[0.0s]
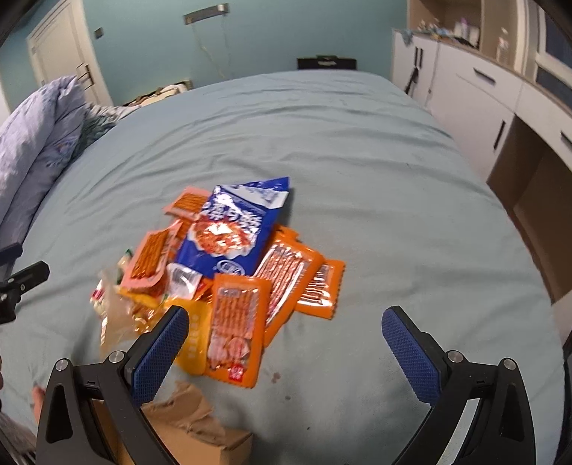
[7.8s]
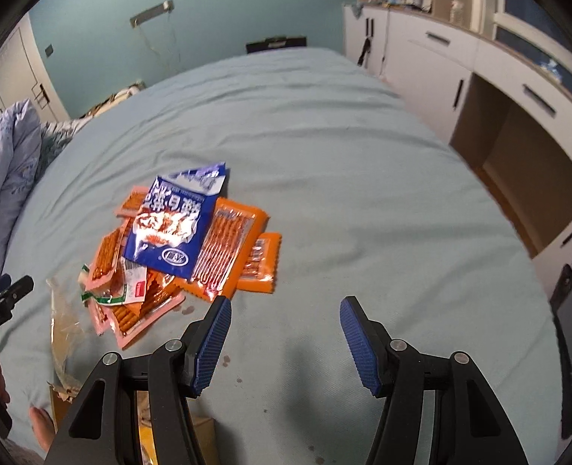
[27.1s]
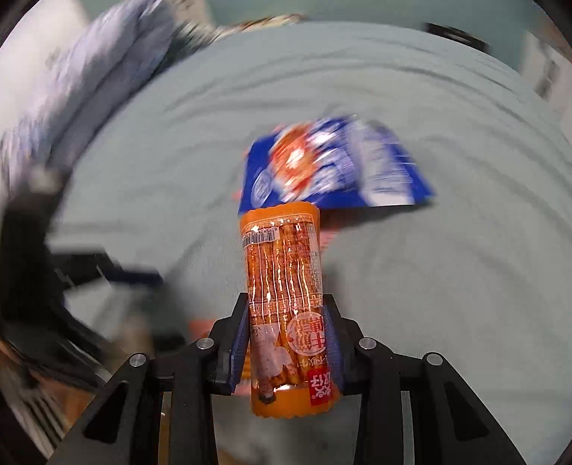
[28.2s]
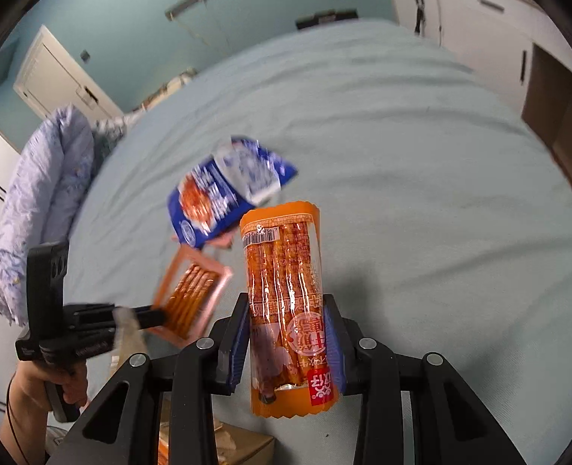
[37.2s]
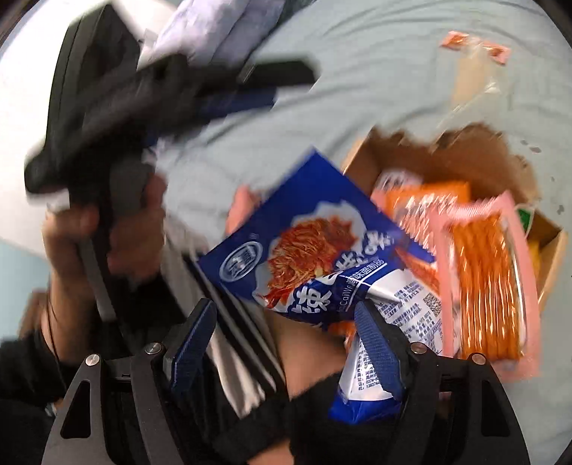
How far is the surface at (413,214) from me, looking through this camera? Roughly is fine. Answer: ~6 inches
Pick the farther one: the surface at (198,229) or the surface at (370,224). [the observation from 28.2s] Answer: the surface at (198,229)
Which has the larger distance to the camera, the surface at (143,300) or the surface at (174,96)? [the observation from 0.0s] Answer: the surface at (174,96)
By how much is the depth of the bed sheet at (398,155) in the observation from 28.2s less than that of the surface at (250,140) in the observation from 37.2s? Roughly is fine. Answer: 4 inches
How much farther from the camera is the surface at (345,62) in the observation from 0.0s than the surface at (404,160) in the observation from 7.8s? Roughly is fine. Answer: 38 inches
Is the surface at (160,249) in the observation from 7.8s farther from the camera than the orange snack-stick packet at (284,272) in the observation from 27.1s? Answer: yes
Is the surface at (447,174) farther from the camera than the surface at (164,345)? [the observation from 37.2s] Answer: yes
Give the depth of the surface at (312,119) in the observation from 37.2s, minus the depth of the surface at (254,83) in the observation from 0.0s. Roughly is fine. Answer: -18 inches
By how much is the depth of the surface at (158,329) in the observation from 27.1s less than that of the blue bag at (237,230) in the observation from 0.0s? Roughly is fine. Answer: 3 inches
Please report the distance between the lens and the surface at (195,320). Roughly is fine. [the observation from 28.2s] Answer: ~9 inches
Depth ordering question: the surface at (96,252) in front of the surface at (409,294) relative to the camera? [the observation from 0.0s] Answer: no
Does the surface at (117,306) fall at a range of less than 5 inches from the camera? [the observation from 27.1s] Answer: no
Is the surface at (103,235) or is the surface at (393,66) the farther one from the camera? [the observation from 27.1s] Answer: the surface at (393,66)
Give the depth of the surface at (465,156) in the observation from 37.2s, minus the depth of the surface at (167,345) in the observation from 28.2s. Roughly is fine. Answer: -4 inches
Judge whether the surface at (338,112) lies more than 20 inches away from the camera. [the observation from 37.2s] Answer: no
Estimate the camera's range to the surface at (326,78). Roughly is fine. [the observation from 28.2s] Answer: ~14 inches
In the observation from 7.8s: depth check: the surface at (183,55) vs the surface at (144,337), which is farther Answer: the surface at (183,55)
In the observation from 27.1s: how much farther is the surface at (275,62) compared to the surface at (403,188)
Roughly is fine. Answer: ~8 inches
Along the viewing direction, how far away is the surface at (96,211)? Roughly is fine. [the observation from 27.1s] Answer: ~11 inches
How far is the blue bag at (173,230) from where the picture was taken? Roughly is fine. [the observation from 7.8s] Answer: ~9 inches
